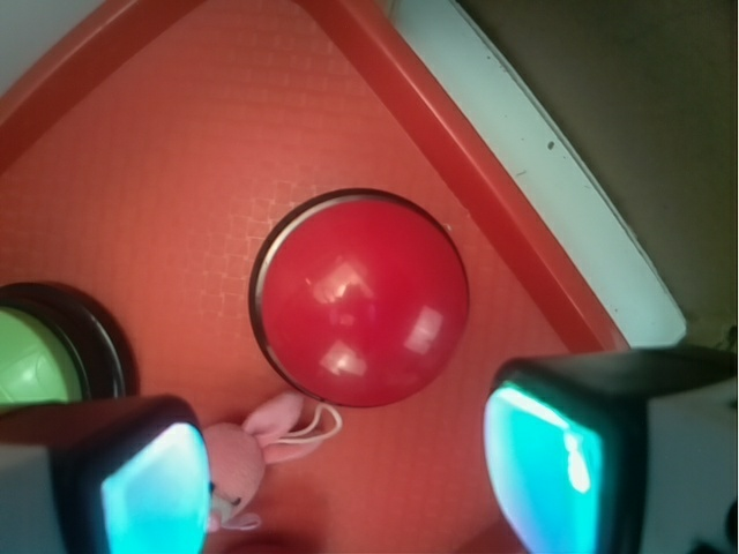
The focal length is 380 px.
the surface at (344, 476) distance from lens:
159 millimetres
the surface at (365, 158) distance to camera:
153 millimetres
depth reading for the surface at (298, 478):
157 millimetres
